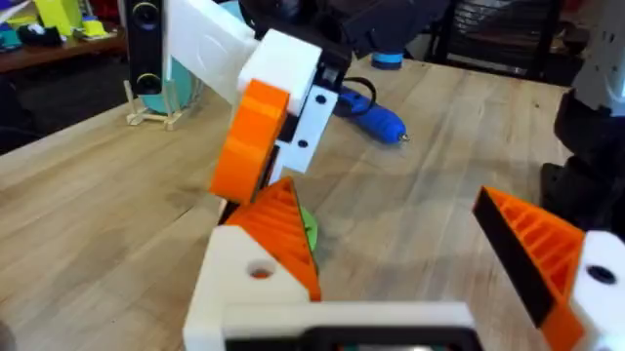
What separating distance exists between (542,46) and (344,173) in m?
1.564

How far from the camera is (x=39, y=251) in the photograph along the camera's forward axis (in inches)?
14.57

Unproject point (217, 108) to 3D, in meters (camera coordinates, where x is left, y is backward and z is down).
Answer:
(0.171, -0.658, -0.130)

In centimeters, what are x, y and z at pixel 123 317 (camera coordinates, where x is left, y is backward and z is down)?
(16.3, -31.1, 12.2)

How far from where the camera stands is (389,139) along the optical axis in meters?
0.552

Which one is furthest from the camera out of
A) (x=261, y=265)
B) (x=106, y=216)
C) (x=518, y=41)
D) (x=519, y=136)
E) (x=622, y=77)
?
(x=518, y=41)

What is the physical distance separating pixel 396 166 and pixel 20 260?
18.16 inches

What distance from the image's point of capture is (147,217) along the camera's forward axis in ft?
1.363

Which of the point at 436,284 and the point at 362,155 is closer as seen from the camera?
the point at 436,284

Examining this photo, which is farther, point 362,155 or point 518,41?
point 518,41

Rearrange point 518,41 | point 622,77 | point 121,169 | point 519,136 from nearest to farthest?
point 622,77
point 121,169
point 519,136
point 518,41

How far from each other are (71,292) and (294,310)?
0.336m

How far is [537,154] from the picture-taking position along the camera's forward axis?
1.830ft

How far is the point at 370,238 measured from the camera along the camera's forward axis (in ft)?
1.303

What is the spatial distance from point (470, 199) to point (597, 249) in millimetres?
365

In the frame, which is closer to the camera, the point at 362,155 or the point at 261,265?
the point at 261,265

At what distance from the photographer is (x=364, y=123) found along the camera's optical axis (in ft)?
1.923

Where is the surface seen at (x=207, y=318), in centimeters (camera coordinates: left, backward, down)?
(2.5, -8.6, 3.4)

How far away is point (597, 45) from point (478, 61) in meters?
1.665

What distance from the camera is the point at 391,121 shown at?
1.795 feet

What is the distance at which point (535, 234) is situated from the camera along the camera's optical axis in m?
0.128

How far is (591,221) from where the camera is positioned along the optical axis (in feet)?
1.278

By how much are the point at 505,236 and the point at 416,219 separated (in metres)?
0.295
